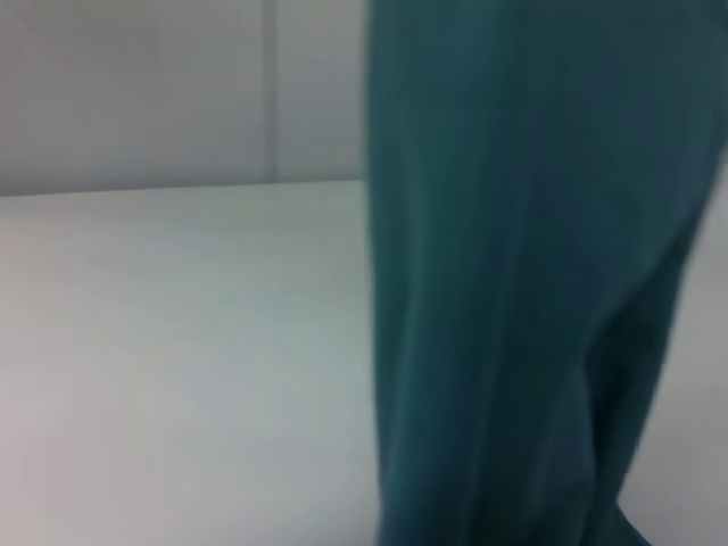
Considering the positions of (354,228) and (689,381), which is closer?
(689,381)

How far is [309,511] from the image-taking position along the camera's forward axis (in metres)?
0.29

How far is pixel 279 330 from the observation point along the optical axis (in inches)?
16.88

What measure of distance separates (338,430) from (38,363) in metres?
0.17

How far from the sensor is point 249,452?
0.32 meters

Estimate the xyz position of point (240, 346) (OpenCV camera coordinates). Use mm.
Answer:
(-77, 42, 407)

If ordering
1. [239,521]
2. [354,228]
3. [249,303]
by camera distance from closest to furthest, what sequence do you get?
[239,521] < [249,303] < [354,228]

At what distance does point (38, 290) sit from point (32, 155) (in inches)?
8.02

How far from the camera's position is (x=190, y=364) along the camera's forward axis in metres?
0.38

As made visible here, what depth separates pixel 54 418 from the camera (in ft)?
1.09

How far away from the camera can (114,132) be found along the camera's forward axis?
616 mm

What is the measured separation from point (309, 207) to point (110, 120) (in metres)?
0.19

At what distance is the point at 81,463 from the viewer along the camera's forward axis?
1.000 ft

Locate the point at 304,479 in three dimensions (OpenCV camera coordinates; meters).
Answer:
(-0.029, 0.090, 0.305)

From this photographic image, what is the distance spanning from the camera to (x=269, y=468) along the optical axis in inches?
12.23

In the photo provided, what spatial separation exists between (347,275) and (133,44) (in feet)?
0.91

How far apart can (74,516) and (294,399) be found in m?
0.12

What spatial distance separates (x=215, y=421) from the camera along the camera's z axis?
339mm

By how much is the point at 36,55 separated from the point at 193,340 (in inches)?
12.45

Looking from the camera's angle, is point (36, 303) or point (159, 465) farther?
point (36, 303)

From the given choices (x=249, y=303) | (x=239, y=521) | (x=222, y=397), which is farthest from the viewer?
(x=249, y=303)

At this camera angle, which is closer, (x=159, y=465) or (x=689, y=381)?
(x=159, y=465)

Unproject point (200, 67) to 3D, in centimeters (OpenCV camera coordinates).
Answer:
(-15.1, -18.4, 61.6)
